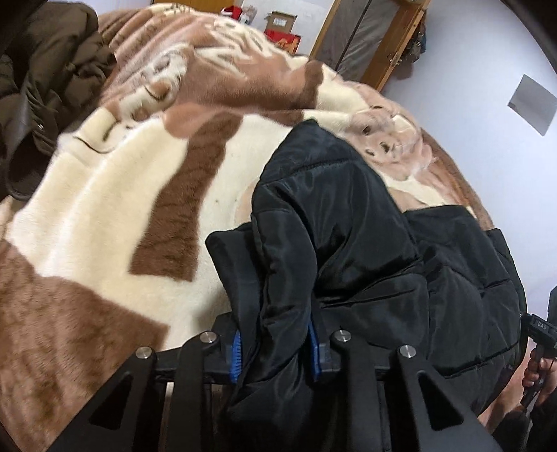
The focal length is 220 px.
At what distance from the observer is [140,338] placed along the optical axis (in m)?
0.138

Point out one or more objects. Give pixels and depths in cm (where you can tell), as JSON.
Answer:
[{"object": "black padded jacket", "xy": [348, 241]}, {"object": "plush blanket", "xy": [99, 212], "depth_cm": 17.8}, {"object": "brown coat", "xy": [39, 85]}]

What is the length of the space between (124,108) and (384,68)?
2.347m

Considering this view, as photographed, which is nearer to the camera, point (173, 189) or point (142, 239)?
point (142, 239)

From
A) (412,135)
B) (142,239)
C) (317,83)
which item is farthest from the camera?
(412,135)

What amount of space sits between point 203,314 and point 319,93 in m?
0.518

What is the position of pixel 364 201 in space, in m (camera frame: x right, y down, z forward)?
(0.051, -0.015, 0.122)

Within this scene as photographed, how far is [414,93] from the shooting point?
1.621 m

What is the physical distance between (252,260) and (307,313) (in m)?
0.034

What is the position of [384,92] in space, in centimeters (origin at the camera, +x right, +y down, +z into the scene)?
(132.6, -168.8, 213.4)

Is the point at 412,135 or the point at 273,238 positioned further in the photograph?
the point at 412,135

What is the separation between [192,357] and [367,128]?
23.41 inches

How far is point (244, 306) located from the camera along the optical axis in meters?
0.080

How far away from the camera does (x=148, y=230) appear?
20.1 centimetres

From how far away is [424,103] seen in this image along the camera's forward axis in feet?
4.954

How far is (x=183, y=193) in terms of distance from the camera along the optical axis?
24.4 centimetres

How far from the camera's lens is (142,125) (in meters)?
0.270

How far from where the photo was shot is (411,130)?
1.854 ft
